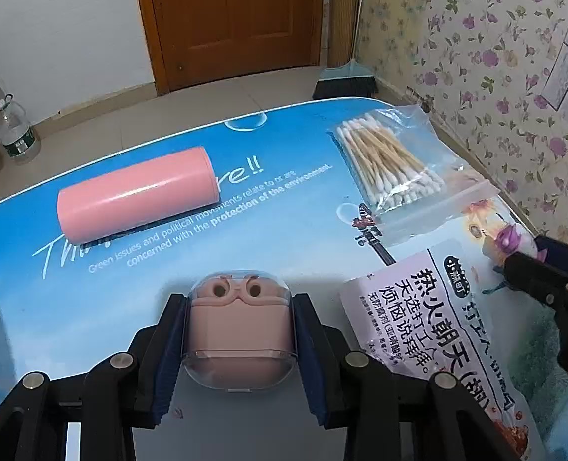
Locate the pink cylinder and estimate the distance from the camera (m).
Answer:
(135, 194), 0.139 m

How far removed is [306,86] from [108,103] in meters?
0.956

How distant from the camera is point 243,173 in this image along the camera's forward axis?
0.613 feet

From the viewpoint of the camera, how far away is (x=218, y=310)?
0.331 ft

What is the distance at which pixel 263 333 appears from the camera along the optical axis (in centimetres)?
9.7

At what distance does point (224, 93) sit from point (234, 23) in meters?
0.354

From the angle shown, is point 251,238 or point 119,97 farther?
point 119,97

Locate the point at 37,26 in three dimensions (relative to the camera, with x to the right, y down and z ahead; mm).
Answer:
(-963, -843, 717)

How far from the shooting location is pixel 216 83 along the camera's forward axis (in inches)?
53.39

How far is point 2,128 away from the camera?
2.791 ft

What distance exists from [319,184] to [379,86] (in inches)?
53.38

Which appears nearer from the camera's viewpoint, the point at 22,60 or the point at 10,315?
the point at 10,315

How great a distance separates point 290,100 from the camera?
4.187 ft

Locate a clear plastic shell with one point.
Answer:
(238, 326)

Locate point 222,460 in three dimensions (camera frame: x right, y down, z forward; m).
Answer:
(-0.019, 0.087, 0.090)

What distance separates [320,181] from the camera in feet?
0.611

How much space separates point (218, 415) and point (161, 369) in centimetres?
4.9

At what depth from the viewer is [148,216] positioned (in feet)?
0.481

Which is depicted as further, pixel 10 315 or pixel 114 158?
pixel 114 158
